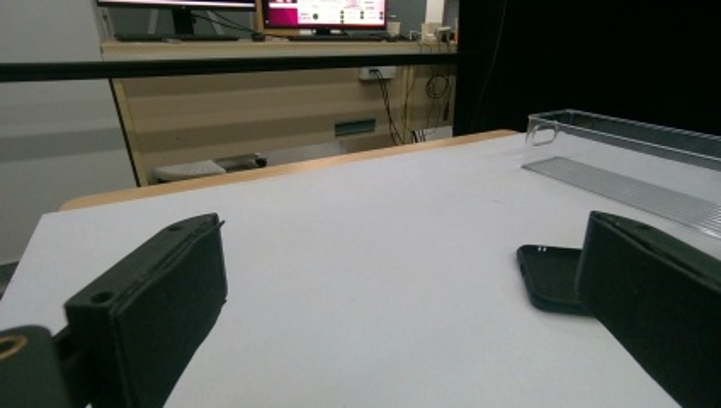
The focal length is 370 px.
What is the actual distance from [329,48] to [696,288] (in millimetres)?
1578

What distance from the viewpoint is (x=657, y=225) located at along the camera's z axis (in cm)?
37.2

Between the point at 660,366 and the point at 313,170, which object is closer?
the point at 660,366

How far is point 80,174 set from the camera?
1.225 meters

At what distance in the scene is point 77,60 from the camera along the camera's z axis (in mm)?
1101

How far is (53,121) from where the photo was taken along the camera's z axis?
1139 mm

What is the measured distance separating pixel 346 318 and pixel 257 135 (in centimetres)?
137.7

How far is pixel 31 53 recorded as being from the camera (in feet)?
3.431

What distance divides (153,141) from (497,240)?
135.0cm

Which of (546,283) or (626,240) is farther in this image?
(546,283)

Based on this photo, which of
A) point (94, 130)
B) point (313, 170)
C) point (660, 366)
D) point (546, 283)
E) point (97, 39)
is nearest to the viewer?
point (660, 366)

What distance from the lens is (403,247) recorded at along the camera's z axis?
0.329m

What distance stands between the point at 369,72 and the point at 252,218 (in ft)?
4.555

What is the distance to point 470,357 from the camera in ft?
0.714

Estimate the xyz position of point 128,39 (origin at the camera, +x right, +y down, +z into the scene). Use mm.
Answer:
(-850, -598, 1331)

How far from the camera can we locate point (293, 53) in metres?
1.404

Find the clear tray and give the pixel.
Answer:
[628,160]

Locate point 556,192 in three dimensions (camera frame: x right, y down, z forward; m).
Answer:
(0.235, -0.014, 0.443)
